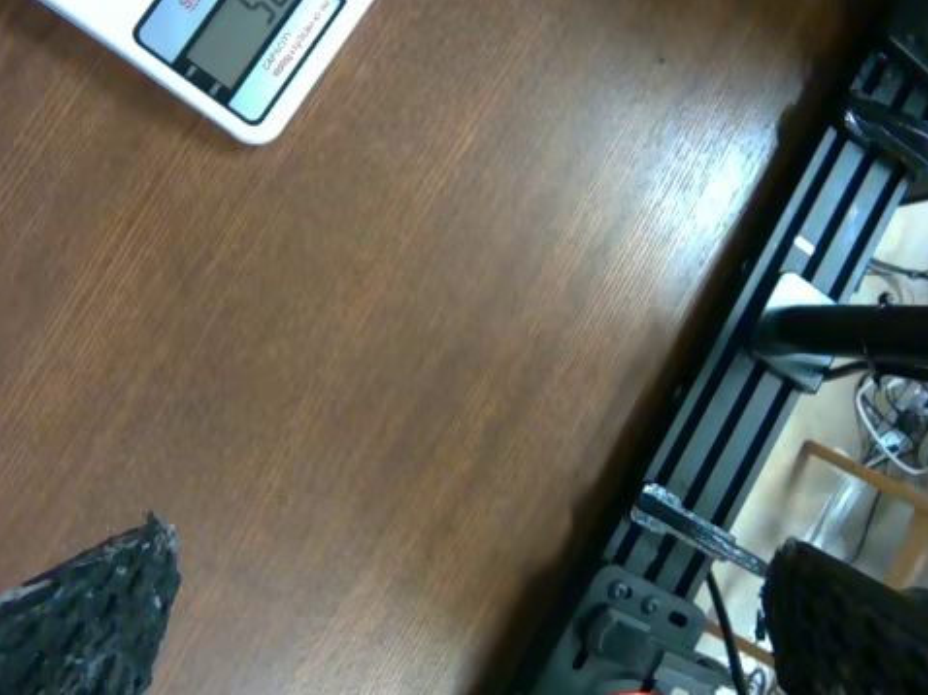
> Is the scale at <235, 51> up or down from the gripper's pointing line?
It's up in the gripper's frame.
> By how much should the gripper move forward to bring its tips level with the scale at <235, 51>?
Close to 21.1 cm.
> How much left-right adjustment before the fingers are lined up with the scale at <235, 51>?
That's 9.9 cm to the left.
